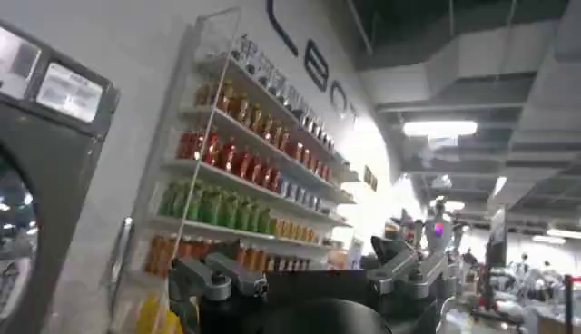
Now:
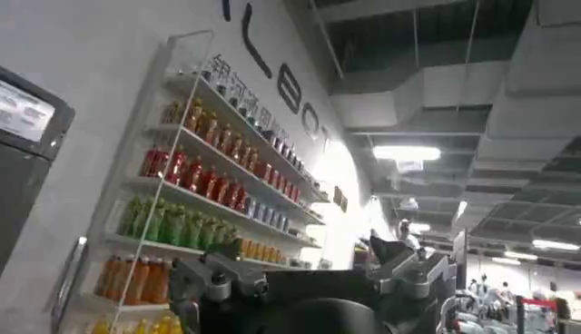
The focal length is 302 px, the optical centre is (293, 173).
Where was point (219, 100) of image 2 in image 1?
[248, 80]
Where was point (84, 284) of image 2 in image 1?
[134, 261]
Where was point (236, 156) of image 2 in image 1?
[267, 136]
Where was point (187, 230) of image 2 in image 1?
[224, 211]
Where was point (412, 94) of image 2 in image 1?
[446, 65]
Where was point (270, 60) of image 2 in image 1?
[295, 37]
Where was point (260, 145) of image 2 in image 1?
[290, 125]
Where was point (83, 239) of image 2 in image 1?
[129, 219]
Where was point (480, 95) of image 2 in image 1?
[524, 62]
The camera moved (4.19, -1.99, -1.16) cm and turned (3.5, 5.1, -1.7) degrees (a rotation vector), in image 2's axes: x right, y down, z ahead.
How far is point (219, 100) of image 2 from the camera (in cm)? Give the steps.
Same point in image 1: (248, 80)
Lens distortion: small
Corrected for the turn = (248, 80) rotated by (-3.5, -5.1, 1.7) degrees = (224, 97)
Disparity in x = 224 − 219 = 5 px, too small to triangulate
Estimated depth ≈ 189.3 cm
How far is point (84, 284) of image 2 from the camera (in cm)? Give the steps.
Same point in image 1: (134, 261)
Lens distortion: small
Corrected for the turn = (134, 261) rotated by (-3.5, -5.1, 1.7) degrees = (91, 281)
Disparity in x = 91 − 84 = 7 px, too small to triangulate
Estimated depth ≈ 148.5 cm
